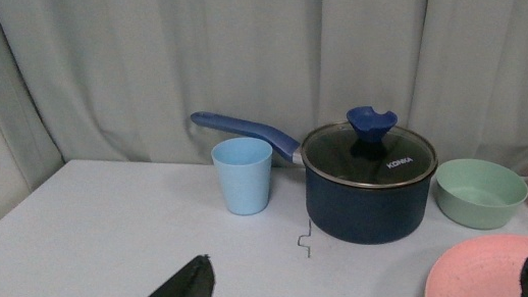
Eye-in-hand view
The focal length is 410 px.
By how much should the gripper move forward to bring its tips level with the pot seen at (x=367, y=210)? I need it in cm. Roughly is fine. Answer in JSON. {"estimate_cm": 30}
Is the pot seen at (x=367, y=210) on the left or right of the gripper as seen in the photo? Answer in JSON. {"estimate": "right"}
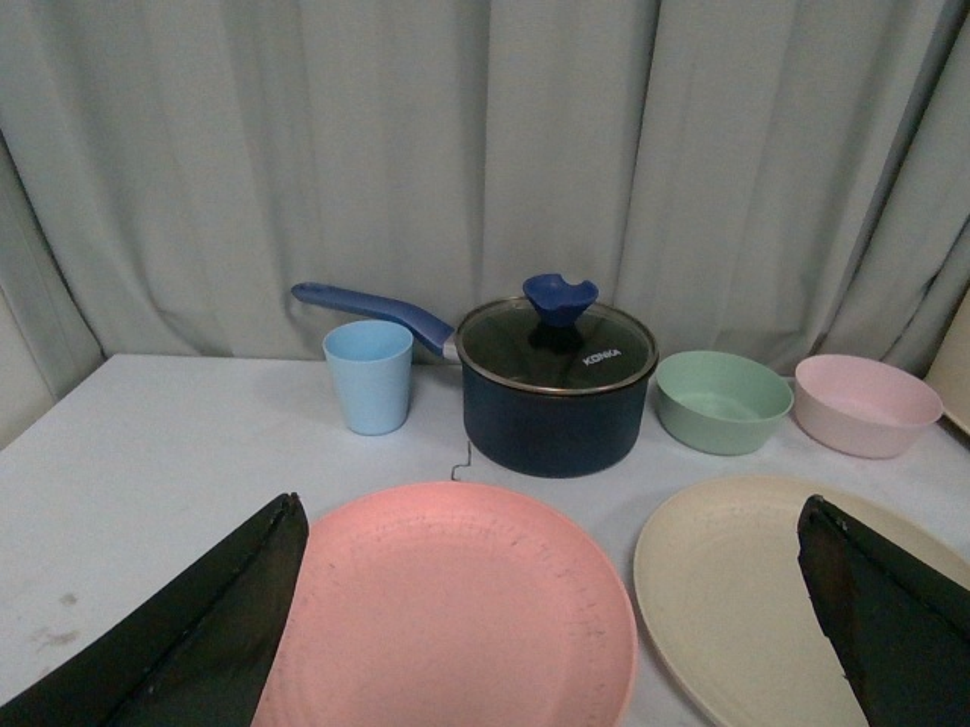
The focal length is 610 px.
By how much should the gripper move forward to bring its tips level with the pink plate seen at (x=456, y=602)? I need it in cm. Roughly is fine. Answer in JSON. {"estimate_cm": 19}
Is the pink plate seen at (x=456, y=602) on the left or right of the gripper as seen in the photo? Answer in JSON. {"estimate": "left"}
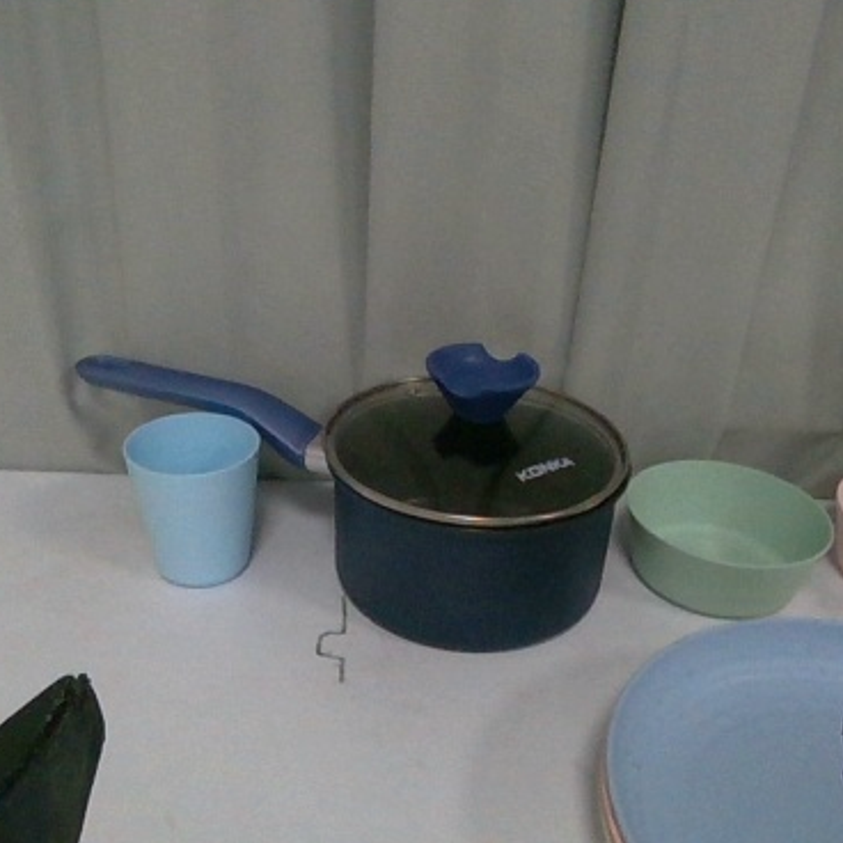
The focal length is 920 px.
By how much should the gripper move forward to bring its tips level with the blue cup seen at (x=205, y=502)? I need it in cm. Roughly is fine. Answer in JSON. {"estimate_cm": 35}
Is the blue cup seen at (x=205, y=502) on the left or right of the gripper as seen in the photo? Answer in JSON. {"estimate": "left"}
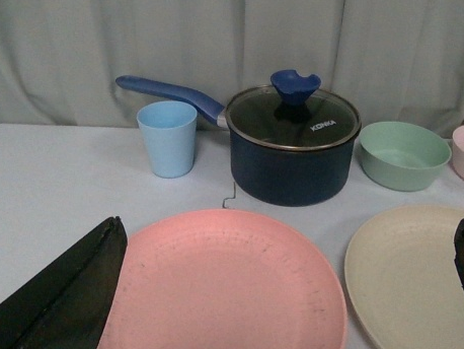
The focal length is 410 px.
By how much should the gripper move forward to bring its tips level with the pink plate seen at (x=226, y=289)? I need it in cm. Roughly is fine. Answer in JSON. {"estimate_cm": 19}
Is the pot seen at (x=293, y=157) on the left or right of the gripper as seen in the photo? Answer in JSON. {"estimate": "right"}
